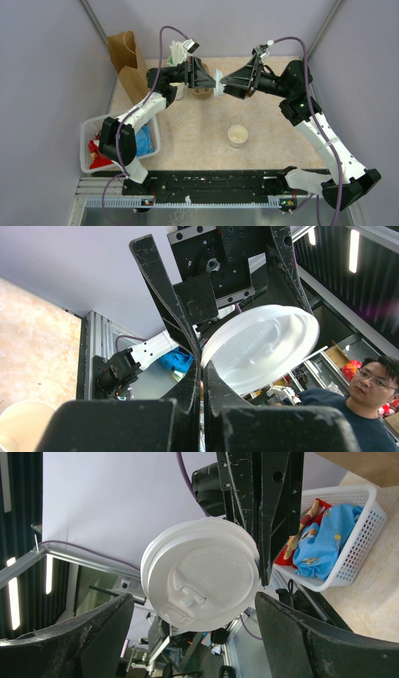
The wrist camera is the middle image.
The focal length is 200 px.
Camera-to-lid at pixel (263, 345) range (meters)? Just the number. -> 0.172
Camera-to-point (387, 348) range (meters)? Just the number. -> 3.236
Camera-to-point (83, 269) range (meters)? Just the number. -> 0.647
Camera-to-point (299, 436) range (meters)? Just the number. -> 0.030
